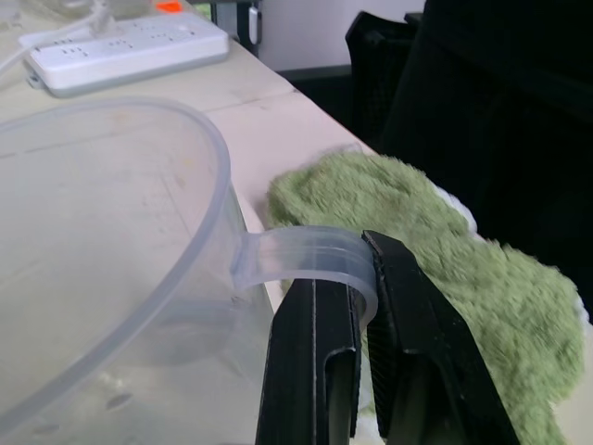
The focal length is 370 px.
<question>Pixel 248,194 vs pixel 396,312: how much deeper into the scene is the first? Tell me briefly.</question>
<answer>Looks like 16.9 cm.</answer>
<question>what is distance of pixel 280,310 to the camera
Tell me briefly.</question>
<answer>Its depth is about 6.6 cm.</answer>
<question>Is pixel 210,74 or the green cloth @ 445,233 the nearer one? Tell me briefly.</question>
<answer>That's the green cloth @ 445,233.</answer>
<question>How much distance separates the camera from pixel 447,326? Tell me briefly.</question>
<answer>Somewhere near 6.4 cm.</answer>
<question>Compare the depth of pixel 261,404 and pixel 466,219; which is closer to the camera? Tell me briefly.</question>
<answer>Pixel 261,404, by the look of it.</answer>
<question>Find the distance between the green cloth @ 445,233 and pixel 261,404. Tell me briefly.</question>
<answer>It comes to 15.1 cm.</answer>
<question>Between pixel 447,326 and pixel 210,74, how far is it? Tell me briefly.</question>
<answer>It comes to 36.5 cm.</answer>
